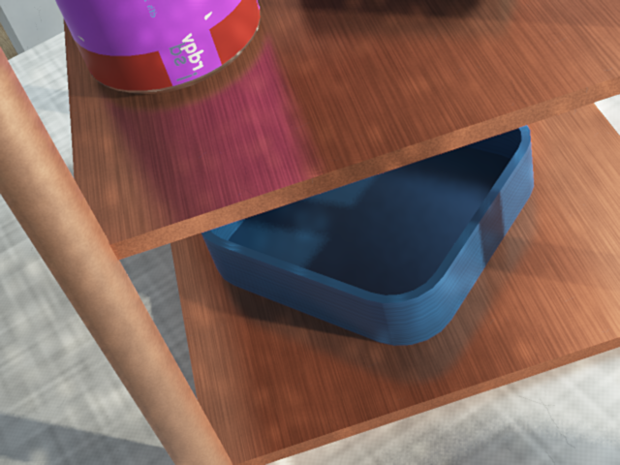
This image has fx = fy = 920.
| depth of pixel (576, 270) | 17.2 inches. |
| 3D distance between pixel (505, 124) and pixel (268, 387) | 7.3 inches. |
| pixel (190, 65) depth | 13.6 inches. |
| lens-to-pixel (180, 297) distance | 19.0 inches. |
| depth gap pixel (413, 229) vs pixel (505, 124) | 6.6 inches. |
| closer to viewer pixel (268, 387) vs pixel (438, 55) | Pixel (438, 55). |
